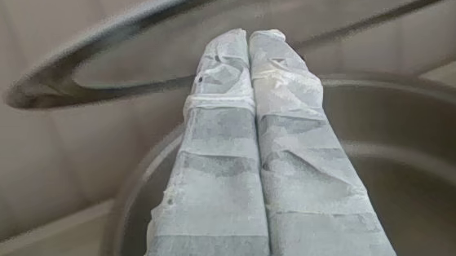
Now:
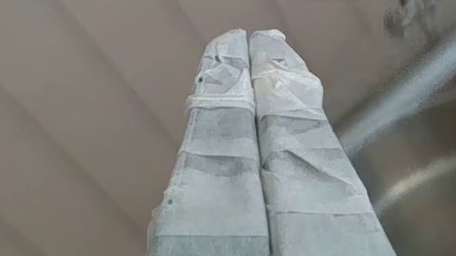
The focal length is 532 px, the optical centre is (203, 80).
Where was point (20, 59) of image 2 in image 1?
out of view
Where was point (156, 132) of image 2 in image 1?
out of view
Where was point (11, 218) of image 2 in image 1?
out of view
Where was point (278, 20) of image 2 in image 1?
out of view
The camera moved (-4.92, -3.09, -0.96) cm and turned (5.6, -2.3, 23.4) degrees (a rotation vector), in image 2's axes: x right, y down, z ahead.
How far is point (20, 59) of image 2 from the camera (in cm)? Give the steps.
Match in image 1: out of view, so can't triangulate
Estimated depth ≈ 39.6 cm
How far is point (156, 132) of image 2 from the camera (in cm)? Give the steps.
Match in image 1: out of view, so can't triangulate
Estimated depth ≈ 46.2 cm
